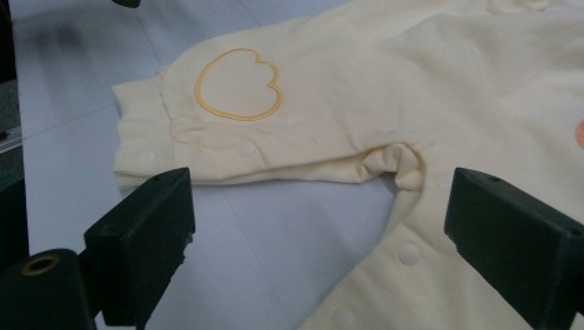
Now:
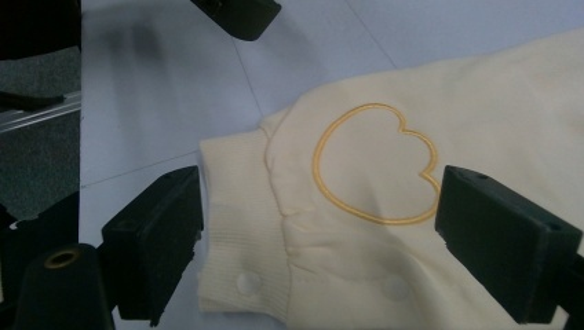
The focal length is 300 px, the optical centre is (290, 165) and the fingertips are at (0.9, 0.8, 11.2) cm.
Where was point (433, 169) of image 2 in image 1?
[276, 81]
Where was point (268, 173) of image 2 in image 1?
[161, 97]
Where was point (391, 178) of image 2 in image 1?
[249, 91]
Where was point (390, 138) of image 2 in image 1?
[248, 67]
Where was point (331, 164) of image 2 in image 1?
[208, 88]
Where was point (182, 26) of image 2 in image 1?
[100, 24]
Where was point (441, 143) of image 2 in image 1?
[282, 66]
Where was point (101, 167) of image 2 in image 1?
[38, 124]
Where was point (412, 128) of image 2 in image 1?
[264, 60]
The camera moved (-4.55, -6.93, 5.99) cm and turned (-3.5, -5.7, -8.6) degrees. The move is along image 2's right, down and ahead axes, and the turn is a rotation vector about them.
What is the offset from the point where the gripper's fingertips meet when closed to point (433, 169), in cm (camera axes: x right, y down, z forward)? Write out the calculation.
Same point in image 1: (276, 81)
Lens distortion: small
Corrected for the turn = (276, 81) rotated by (3.5, 5.7, 8.6) degrees = (320, 62)
Parallax in x = 320 − 433 = -113 px
Pixels from centre = 320 − 290 = 30 px
Depth = (focal length × move right − pixels from centre × move ahead) / parallax = (300 × (-4.55) − 30 × 5.99) / (-113) = (-1365 − 179.7) / (-113) = -1544.7 / (-113) = 13.7 cm
Right of the camera = (x − centre x) × depth / focal length = (433 − 290) × 13.7 / 300 = 6.5 cm
Down from the camera = (y − centre y) × depth / focal length = (169 − 165) × 13.7 / 300 = 0.2 cm
From the fingertips = (right, down, depth) − fingertips = (6.5, 0.2, 13.7) − (0.9, 0.8, 11.2) = (5.6, -0.6, 2.5) cm
Would closing now pinch that exact spot? no
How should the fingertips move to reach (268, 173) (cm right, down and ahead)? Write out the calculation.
Same point in image 1: (161, 97)
Lens distortion: small
Corrected for the turn = (161, 97) rotated by (3.5, 5.7, 8.6) degrees = (206, 64)
Parallax in y = 64 − 173 = -109 px
Pixels from centre = 64 − 165 = -101 px
Depth = (focal length × move down − pixels from centre × move ahead) / parallax = (300 × (-6.93) − (-101) × 5.99) / (-109) = (-2079 − (-604.99)) / (-109) = -1474.01 / (-109) = 13.5 cm
Right of the camera = (x − centre x) × depth / focal length = (268 − 290) × 13.5 / 300 = -1.0 cm
Down from the camera = (y − centre y) × depth / focal length = (173 − 165) × 13.5 / 300 = 0.4 cm
From the fingertips = (right, down, depth) − fingertips = (-1.0, 0.4, 13.5) − (0.9, 0.8, 11.2) = (-1.9, -0.4, 2.3) cm
Would closing now pinch that exact spot? no
